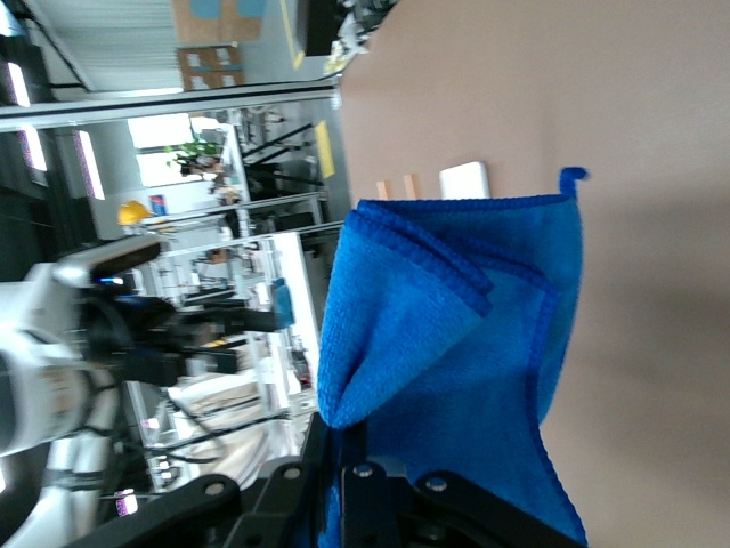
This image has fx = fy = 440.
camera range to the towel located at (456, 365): 15.9 centimetres.
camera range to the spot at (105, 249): 34.7 centimetres.
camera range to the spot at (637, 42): 40.5 centimetres.
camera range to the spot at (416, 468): 15.3 centimetres.
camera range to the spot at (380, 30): 87.0 centimetres.
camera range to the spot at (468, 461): 15.7 centimetres.
